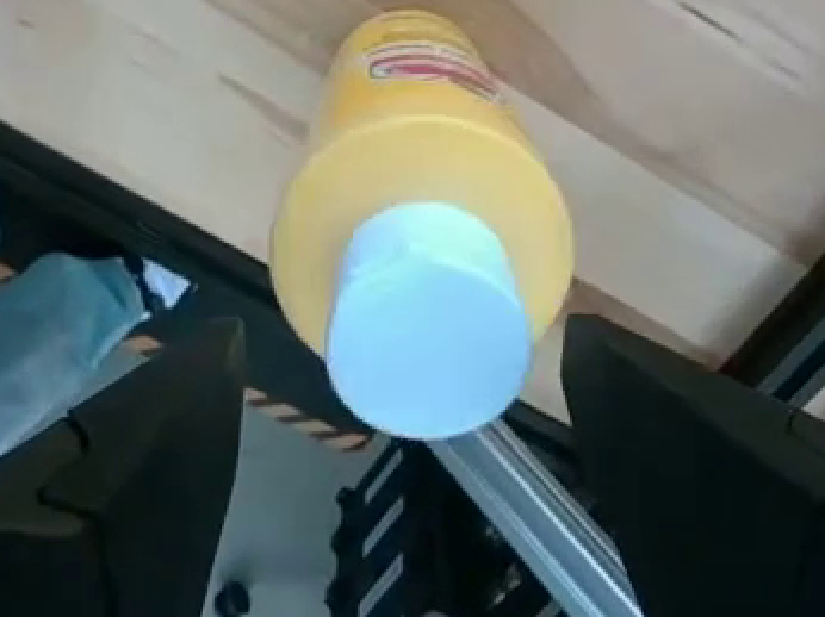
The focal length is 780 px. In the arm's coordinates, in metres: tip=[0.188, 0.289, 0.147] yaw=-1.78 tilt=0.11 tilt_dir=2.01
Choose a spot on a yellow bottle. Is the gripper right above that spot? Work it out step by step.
Yellow bottle: pixel (425, 251)
Spot straight below the gripper: (423, 358)
Offset right in the image ~ -0.001 m
Offset up in the image ~ 0.019 m
Image right, in the arm's axes = (cos(yaw), sin(yaw)) = (cos(-1.78), sin(-1.78)) = (-0.208, -0.978)
Image up, in the arm's axes = (-sin(yaw), cos(yaw)) = (0.978, -0.208)
Move = offset right * image right + offset up * image up = -0.001 * (-0.208, -0.978) + 0.019 * (0.978, -0.208) = (0.019, -0.003) m
Target = tip + move = (0.188, 0.289) + (0.019, -0.003) = (0.207, 0.286) m
Length of the move = sqrt(0.019**2 + (-0.003)**2) = 0.019 m
Lined up (within 0.02 m)? 0.019 < 0.02, so yes
